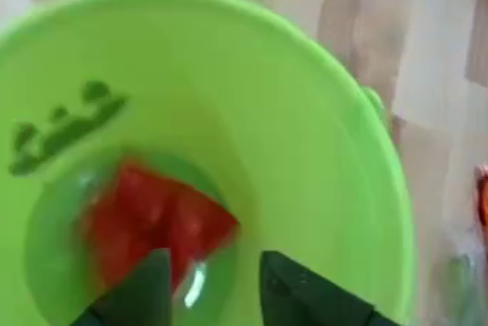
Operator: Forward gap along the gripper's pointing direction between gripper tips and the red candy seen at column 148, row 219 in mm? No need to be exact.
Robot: Close to 100 mm.
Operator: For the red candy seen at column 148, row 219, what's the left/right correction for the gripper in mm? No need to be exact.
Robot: 23 mm left or so.
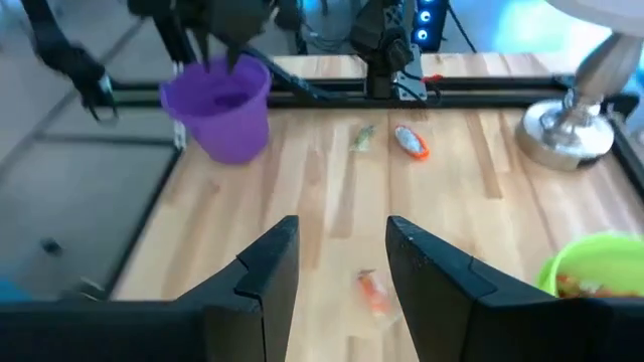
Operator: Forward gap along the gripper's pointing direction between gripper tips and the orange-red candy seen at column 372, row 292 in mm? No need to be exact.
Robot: Close to 240 mm.
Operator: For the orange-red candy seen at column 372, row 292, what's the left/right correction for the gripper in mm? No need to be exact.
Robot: 56 mm right or so.
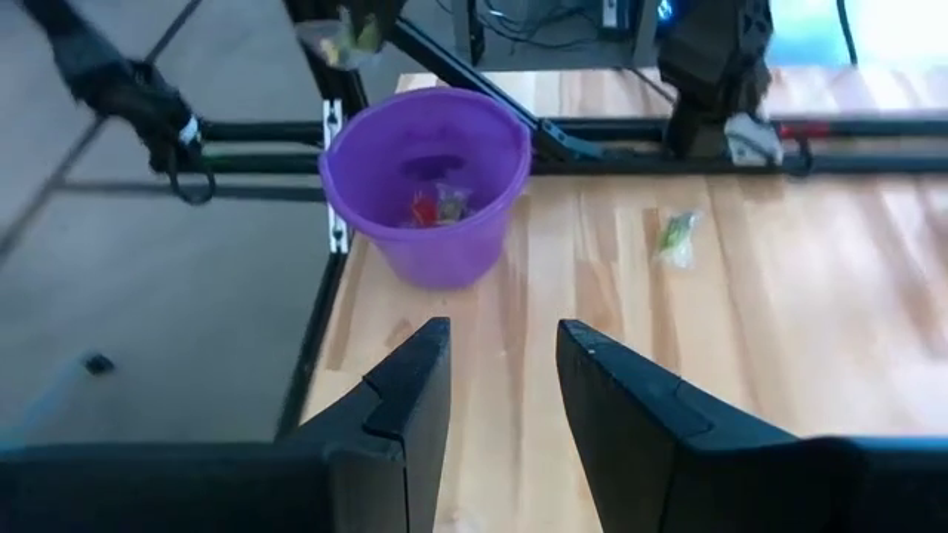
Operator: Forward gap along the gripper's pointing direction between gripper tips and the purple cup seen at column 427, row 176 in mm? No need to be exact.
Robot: Close to 394 mm.
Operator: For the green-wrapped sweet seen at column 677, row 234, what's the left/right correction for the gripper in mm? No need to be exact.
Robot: 191 mm right or so.
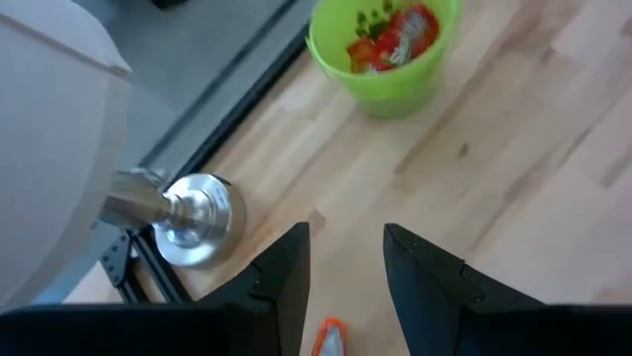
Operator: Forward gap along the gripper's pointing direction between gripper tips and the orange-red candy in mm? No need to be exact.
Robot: Close to 161 mm.
